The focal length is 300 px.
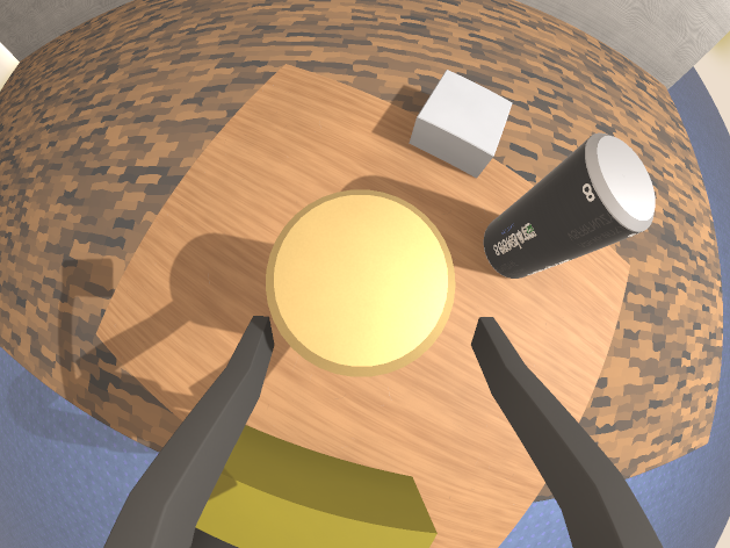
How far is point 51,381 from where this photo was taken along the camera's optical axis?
0.187 m

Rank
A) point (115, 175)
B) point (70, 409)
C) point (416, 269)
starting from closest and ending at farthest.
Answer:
point (416, 269) → point (115, 175) → point (70, 409)

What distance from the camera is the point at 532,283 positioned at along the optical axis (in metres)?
0.226

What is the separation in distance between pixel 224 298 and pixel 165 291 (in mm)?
58

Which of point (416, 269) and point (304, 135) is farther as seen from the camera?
point (304, 135)

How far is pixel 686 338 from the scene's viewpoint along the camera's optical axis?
225mm

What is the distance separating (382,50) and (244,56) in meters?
0.159

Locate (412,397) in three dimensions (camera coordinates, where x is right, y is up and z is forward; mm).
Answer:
(35, -90, 206)

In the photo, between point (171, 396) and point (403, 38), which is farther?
point (403, 38)

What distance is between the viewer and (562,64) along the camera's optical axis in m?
0.291

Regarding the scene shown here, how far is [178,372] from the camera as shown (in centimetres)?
20.1

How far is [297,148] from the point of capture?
0.787 ft

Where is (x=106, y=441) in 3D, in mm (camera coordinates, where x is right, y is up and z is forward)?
(-1044, -683, 764)

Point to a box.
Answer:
(461, 123)

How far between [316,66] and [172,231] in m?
0.219

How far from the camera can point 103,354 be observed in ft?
0.654

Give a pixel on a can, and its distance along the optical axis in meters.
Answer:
(360, 283), 0.097 meters

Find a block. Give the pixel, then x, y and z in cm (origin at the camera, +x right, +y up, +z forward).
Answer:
[318, 512], at (-2.3, -12.2, 12.0)

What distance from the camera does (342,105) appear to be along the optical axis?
0.823ft

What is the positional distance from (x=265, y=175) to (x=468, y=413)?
0.824 ft
